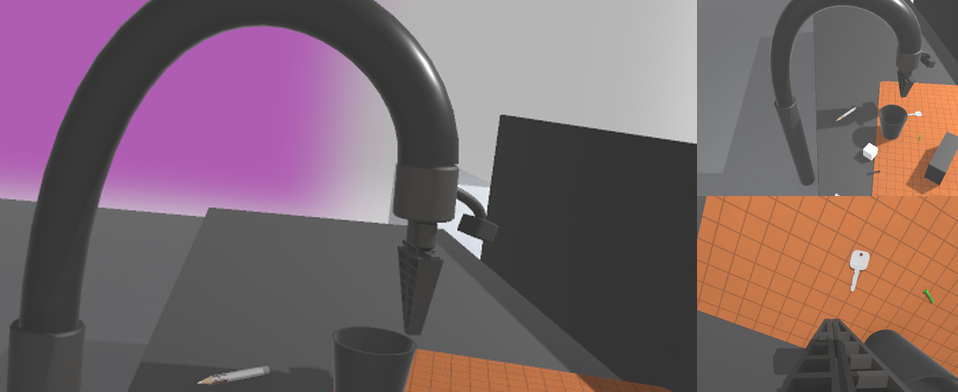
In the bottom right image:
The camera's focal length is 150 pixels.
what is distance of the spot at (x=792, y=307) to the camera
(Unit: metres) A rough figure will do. Around 0.20 m.
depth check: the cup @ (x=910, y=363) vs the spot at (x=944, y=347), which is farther The farther one is the spot at (x=944, y=347).
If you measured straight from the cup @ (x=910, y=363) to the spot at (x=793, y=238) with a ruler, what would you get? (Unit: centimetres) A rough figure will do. 18 cm
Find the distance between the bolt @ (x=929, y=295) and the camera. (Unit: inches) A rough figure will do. 8 in.
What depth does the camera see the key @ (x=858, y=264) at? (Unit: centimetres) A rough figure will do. Roughly 19 cm.
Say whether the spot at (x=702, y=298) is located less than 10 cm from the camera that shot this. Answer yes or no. no
